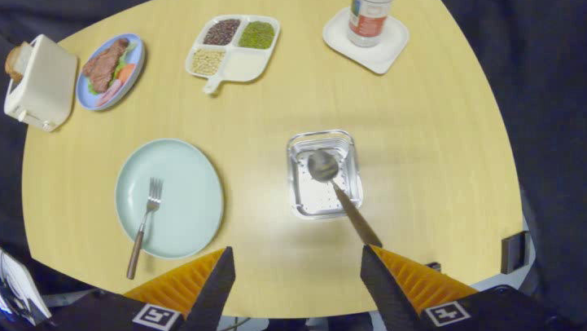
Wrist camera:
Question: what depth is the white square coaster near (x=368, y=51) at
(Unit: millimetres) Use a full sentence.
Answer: Along the camera's viewing axis, the white square coaster near (x=368, y=51) is 395mm out.

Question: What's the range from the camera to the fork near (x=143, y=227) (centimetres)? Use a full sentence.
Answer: From the viewpoint of this photo, the fork near (x=143, y=227) is 35.5cm away.

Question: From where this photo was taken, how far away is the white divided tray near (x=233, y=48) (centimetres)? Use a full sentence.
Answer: The distance between the lens and the white divided tray near (x=233, y=48) is 41.4cm.

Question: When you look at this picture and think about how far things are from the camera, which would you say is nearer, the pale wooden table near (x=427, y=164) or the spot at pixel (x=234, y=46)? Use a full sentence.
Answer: In the depth comparison of the pale wooden table near (x=427, y=164) and the spot at pixel (x=234, y=46), the closer one is the pale wooden table near (x=427, y=164).

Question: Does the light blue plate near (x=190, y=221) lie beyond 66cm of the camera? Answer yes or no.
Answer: No

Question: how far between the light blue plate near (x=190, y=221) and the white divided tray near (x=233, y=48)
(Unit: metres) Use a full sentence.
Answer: The real-world distance between the light blue plate near (x=190, y=221) and the white divided tray near (x=233, y=48) is approximately 0.341m.

